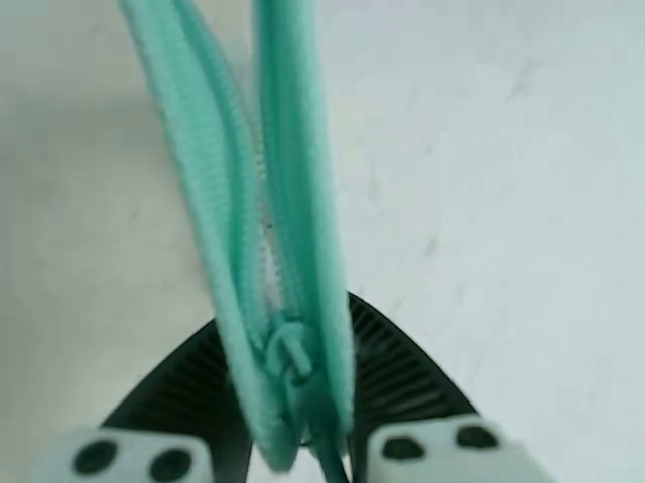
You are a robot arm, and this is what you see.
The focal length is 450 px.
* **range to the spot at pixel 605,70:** 266 mm
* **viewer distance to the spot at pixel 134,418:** 85 mm
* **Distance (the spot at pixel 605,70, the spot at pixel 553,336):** 160 mm
